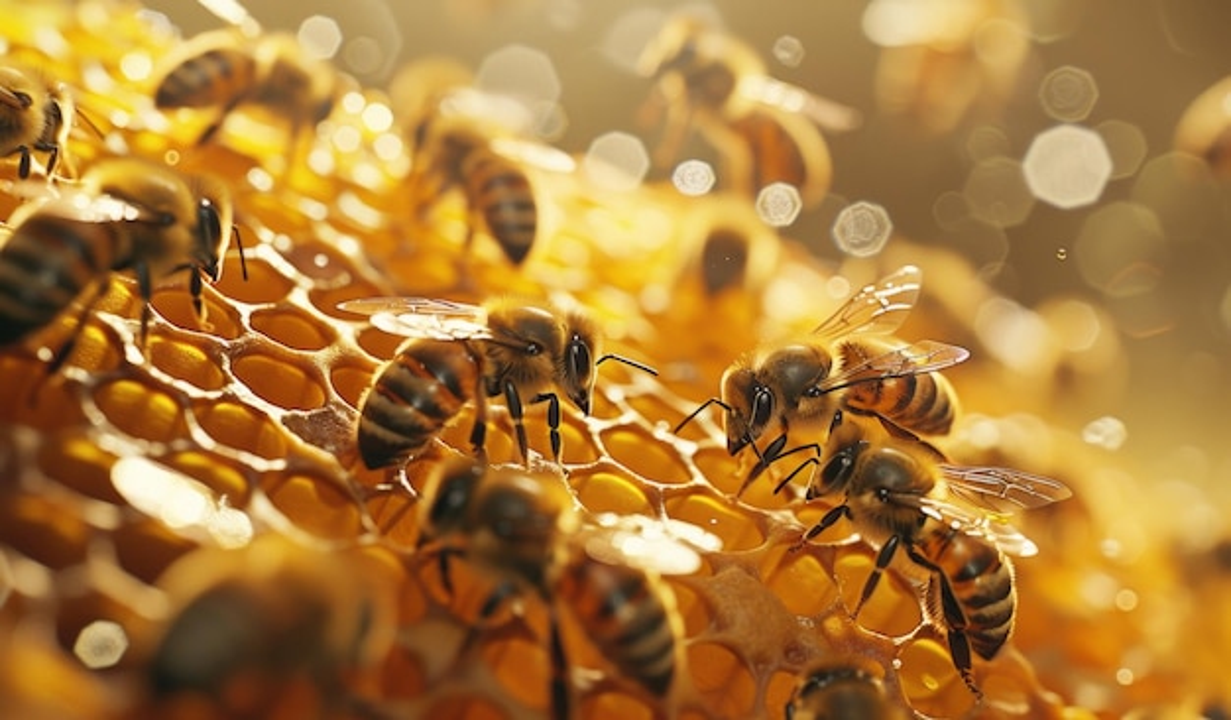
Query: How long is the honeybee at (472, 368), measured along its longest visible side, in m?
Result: roughly 0.015m
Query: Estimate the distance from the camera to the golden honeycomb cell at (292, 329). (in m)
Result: roughly 0.106m
